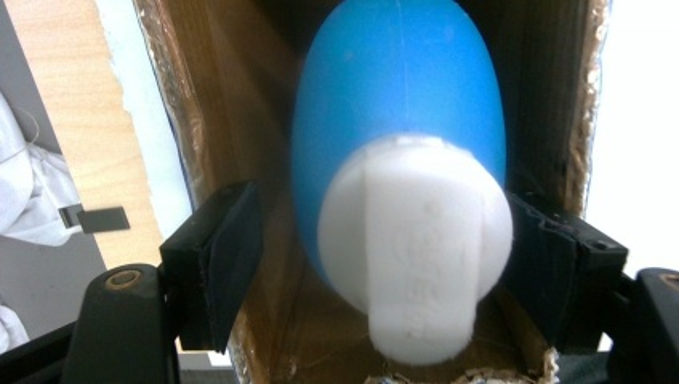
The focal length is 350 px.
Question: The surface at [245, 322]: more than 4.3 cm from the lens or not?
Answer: Yep

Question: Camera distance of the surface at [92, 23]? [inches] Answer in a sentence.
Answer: The surface at [92, 23] lies at roughly 9.7 in from the camera.

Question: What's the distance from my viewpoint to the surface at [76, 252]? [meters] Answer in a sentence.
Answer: The surface at [76, 252] is at a depth of 1.096 m.

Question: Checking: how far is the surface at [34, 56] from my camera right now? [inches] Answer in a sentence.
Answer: The z-distance from the camera to the surface at [34, 56] is 10.3 in.

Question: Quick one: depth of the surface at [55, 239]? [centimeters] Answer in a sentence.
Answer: The depth of the surface at [55, 239] is 105.3 cm.

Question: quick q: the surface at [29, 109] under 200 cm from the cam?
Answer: Yep

